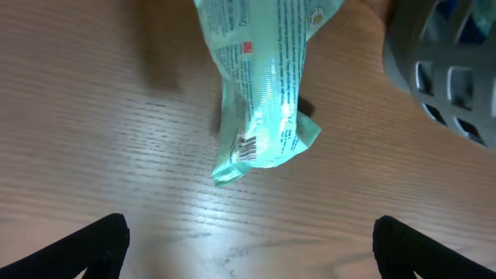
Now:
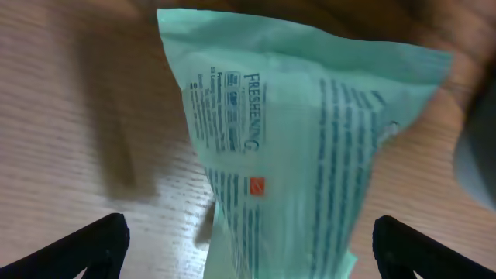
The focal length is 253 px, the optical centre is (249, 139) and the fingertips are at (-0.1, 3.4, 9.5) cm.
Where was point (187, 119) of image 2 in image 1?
[203, 22]
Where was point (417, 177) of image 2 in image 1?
[358, 74]
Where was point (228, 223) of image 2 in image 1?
[232, 76]
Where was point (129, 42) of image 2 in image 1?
out of view
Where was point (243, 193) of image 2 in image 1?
[240, 53]
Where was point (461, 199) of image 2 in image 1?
[393, 92]
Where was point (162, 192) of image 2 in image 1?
[185, 91]
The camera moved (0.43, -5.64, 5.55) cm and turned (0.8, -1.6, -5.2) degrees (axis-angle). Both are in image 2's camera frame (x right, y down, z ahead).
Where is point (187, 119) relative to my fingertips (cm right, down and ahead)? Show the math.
Same point in image 1: (203, 22)
Lens distortion: small
With the camera's turn undone = (203, 22) rotated by (-0.8, 1.6, 5.2) degrees = (221, 23)
Shift in y = 23 - 119 = -96 px
Pixels from centre = 23 - 139 = -116 px
Depth = (focal length × move down - pixels from centre × move ahead) / shift = (253 × (-5.64) - (-116) × 5.55) / (-96) = (-1426.92 - (-643.8)) / (-96) = -783.12 / (-96) = 8.2 cm
Right of the camera = (x - centre x) × depth / focal length = (187 - 249) × 8.2 / 253 = -2.0 cm
Down from the camera = (y - centre y) × depth / focal length = (119 - 139) × 8.2 / 253 = -0.6 cm
From the fingertips = (right, down, depth) - fingertips = (-2.0, -0.6, 8.2) - (-0.1, 3.4, 9.5) = (-1.9, -4.0, -1.3) cm
Between the fingers? no
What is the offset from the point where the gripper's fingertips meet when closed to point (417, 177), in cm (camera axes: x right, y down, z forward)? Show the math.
Same point in image 1: (358, 74)
Lens distortion: small
With the camera's turn undone = (358, 74) rotated by (-0.8, 1.6, 5.2) degrees = (371, 87)
Shift in y = 87 - 177 = -90 px
Pixels from centre = 87 - 139 = -52 px
Depth = (focal length × move down - pixels from centre × move ahead) / shift = (253 × (-5.64) - (-52) × 5.55) / (-90) = (-1426.92 - (-288.6)) / (-90) = -1138.32 / (-90) = 12.6 cm
Right of the camera = (x - centre x) × depth / focal length = (417 - 249) × 12.6 / 253 = 8.4 cm
Down from the camera = (y - centre y) × depth / focal length = (177 - 139) × 12.6 / 253 = 1.9 cm
From the fingertips = (right, down, depth) - fingertips = (8.4, 1.9, 12.6) - (-0.1, 3.4, 9.5) = (8.5, -1.5, 3.1) cm
Between the fingers? no
